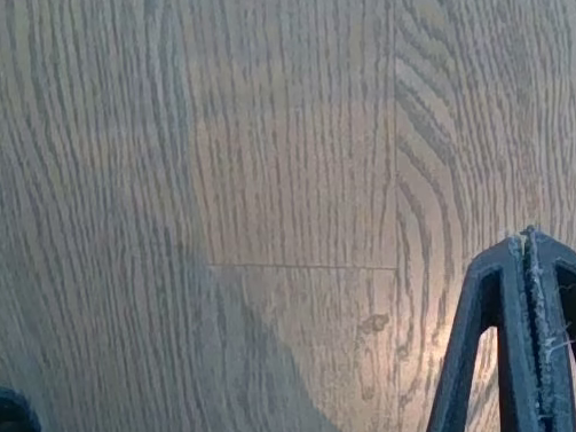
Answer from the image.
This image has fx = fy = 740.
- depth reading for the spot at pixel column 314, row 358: 0.50 m.
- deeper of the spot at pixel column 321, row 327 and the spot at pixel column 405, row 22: The spot at pixel column 321, row 327.
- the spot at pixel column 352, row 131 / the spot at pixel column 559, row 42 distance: 0.13 m.
